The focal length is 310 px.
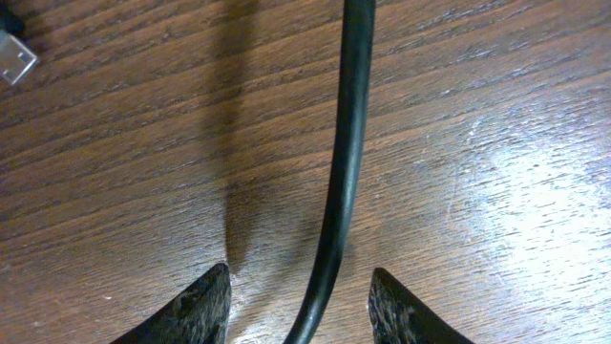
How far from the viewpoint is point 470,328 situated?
0.385ft

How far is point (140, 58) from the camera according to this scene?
0.080 m

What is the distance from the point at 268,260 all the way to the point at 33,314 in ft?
0.299

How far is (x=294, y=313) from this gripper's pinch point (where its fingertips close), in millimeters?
26

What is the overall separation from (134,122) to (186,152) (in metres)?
0.016

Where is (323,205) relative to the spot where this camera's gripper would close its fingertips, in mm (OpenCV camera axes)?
(6, -23, 2)

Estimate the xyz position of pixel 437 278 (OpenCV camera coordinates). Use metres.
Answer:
(0.046, 0.037, 0.108)

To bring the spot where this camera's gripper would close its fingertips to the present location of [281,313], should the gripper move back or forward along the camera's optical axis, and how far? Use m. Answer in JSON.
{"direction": "forward", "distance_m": 0.018}

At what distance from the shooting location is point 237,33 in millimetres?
78

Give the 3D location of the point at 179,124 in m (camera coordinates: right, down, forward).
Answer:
(-0.036, -0.013, 0.087)

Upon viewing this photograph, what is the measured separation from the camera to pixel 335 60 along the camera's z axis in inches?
3.17

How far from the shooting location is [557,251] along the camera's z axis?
104 millimetres

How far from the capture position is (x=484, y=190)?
0.312 ft

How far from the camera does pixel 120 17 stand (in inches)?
3.01

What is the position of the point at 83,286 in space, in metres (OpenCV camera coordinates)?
(-0.079, 0.040, 0.108)

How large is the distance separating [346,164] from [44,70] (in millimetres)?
83

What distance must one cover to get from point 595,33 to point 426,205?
0.061m

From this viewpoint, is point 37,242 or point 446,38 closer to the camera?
point 446,38

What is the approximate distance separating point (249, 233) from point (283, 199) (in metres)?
0.017

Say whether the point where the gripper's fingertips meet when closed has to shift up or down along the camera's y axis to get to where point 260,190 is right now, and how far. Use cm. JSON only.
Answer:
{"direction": "up", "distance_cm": 2.8}

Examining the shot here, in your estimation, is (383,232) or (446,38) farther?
(383,232)

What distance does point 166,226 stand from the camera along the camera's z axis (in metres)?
0.099

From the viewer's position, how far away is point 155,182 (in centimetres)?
9.3
